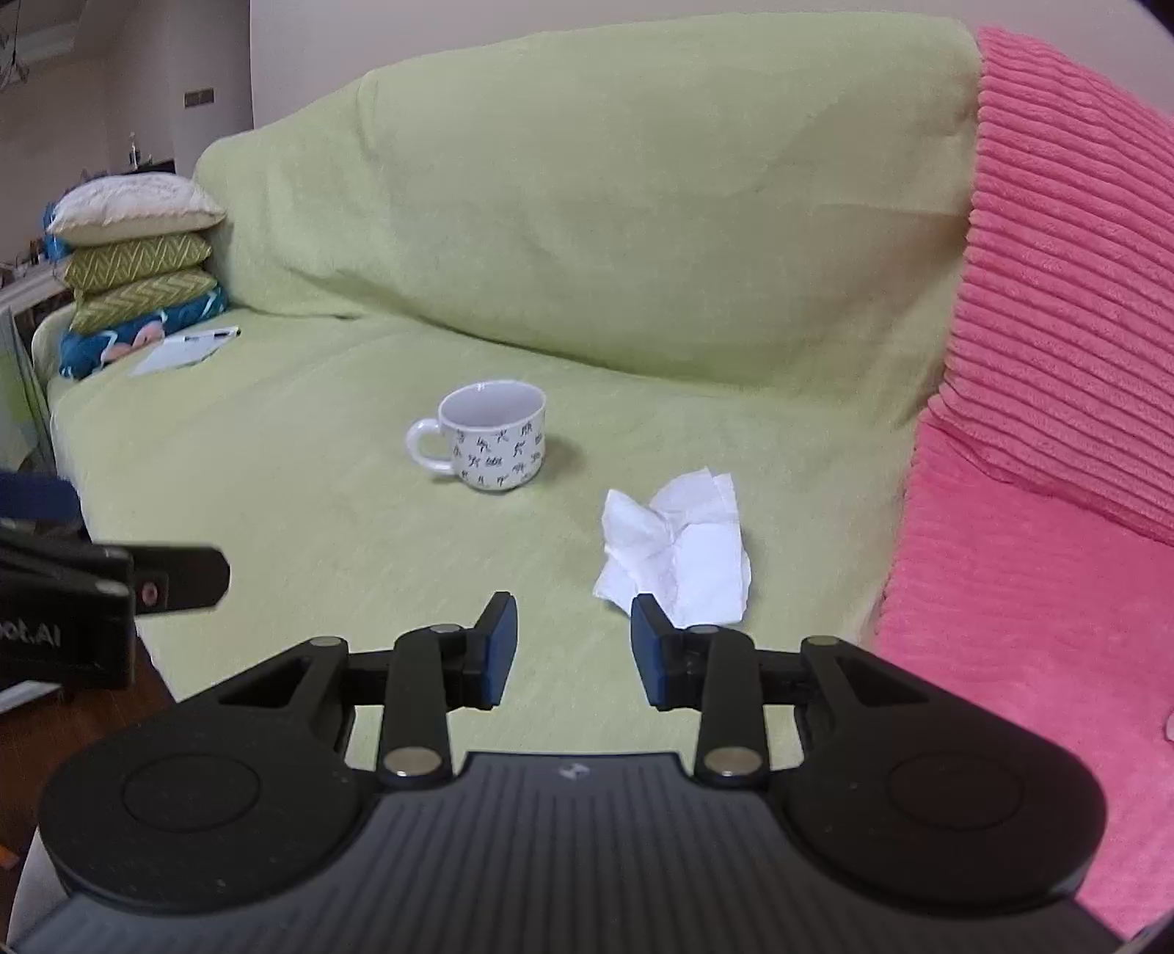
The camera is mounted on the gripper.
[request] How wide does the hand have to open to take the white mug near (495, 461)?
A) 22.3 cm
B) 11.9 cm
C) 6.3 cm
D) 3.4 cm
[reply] B) 11.9 cm
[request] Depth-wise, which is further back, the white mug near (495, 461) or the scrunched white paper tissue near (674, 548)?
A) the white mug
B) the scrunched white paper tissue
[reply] A) the white mug
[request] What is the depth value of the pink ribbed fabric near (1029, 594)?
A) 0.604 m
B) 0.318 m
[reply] B) 0.318 m
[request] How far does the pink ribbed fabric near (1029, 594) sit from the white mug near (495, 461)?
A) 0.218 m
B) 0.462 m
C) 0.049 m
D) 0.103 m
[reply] B) 0.462 m
